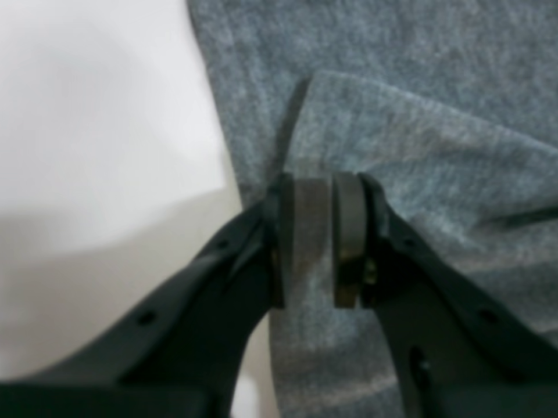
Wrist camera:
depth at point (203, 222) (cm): 16.1
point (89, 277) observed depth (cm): 19.8
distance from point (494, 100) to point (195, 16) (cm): 13.2
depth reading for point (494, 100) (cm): 11.1
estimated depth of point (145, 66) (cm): 16.1
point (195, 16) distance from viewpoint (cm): 14.7
